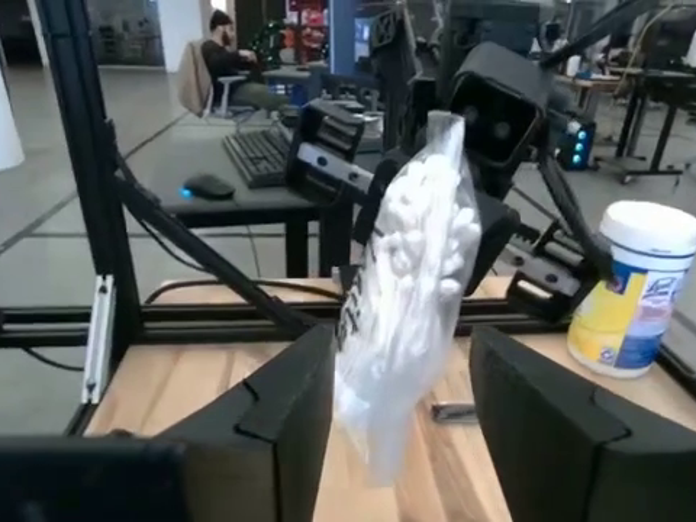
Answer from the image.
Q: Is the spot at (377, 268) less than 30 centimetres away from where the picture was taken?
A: yes
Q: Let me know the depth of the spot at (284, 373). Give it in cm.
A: ~7.8 centimetres
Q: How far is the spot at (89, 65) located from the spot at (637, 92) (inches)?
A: ~204.2 inches
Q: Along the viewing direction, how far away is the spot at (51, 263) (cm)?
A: ~261.4 centimetres
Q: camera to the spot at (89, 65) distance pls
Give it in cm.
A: ~48.9 centimetres
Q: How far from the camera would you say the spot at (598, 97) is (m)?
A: ~5.011 metres
